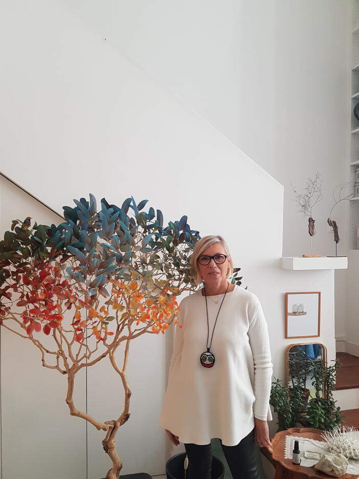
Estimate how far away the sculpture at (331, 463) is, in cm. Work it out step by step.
Edges: (314, 466), (347, 466)
True size: about 16.0 cm
Size in the image = 347 - 314 = 33 px
Focal length: about 400 px
Distance = focal length * true size / size in the image = 400 * 16.0 / 33 = 193.9 cm
